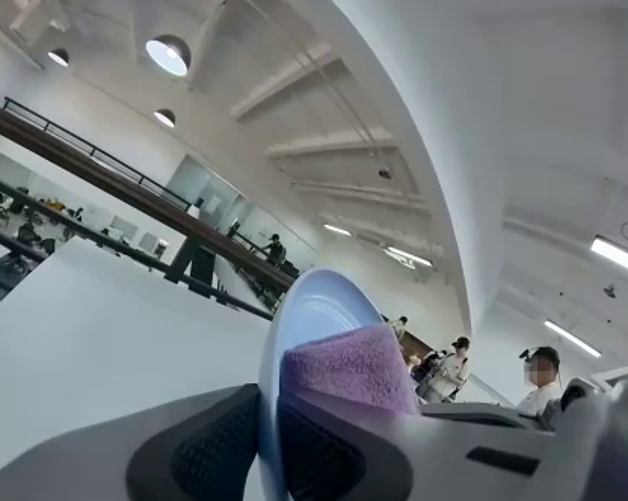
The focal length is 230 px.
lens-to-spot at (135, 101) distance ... 13.3 ft
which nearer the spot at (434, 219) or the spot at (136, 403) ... the spot at (136, 403)
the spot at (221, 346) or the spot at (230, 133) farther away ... the spot at (230, 133)
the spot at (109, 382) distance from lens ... 0.7 ft
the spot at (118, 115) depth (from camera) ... 12.9 ft
